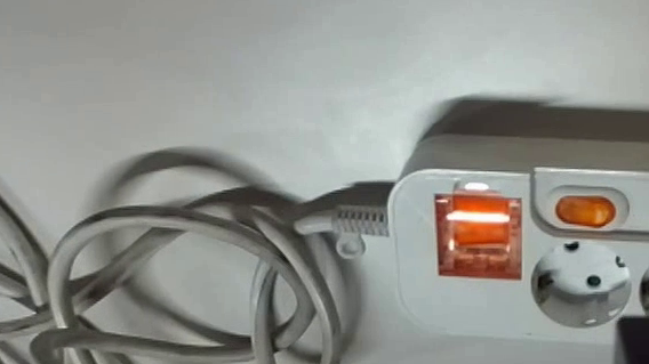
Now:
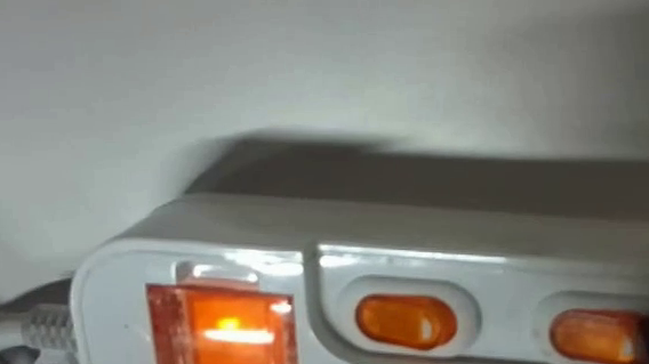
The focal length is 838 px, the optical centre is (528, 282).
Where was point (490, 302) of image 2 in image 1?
[635, 199]
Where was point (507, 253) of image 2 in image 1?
[646, 170]
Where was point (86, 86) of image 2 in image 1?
[367, 67]
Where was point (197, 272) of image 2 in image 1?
[465, 186]
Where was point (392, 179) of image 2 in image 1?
[561, 120]
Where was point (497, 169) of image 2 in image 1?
[627, 113]
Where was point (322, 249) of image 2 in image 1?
[536, 170]
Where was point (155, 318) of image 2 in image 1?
[438, 214]
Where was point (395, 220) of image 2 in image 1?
[572, 150]
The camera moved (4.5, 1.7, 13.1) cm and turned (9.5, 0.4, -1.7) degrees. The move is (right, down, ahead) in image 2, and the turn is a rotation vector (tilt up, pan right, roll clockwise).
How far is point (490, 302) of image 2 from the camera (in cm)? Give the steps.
In image 1: (635, 199)
Lens distortion: small
Without the rotation = (635, 199) rotated by (-9.5, -0.4, 1.7) degrees = (629, 341)
Shift in x = 629 − 490 = 139 px
Pixels from centre = 629 − 528 = 101 px
Depth = (focal length × move right − pixels from centre × move ahead) ÷ shift = (838 × 4.5 − 101 × 13.1) ÷ 139 = (3771 − 1323.1) ÷ 139 = 2447.9 ÷ 139 = 17.6 cm
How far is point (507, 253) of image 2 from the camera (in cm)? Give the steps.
In image 1: (646, 170)
Lens distortion: small
Without the rotation = (646, 170) rotated by (-9.5, -0.4, 1.7) degrees = (640, 313)
Shift in x = 640 − 507 = 133 px
Pixels from centre = 640 − 528 = 112 px
Depth = (focal length × move right − pixels from centre × move ahead) ÷ shift = (838 × 4.5 − 112 × 13.1) ÷ 133 = (3771 − 1467.2) ÷ 133 = 2303.8 ÷ 133 = 17.3 cm
